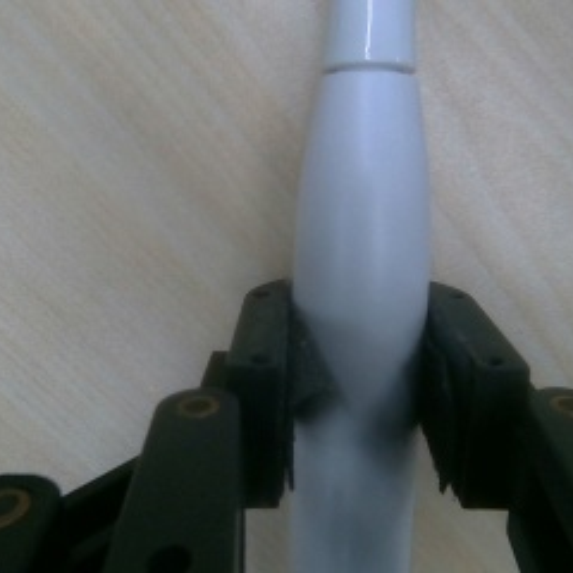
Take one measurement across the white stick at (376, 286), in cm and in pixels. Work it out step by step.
Physical size ≈ 2.1 cm
Endpoints: (294, 285), (425, 287)
Apparent size = √((425 - 294)² + (287 - 285)²) = 131 px
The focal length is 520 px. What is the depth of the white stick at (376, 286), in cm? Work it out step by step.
Distance = focal length · physical size / apparent size = 520 · 2.1 / 131 = 8.3 cm
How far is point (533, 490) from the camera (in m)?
0.067
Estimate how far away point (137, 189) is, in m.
0.109
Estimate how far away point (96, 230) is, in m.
0.112
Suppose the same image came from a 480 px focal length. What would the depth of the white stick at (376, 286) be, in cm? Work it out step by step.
Distance = focal length · physical size / apparent size = 480 · 2.1 / 131 = 7.7 cm
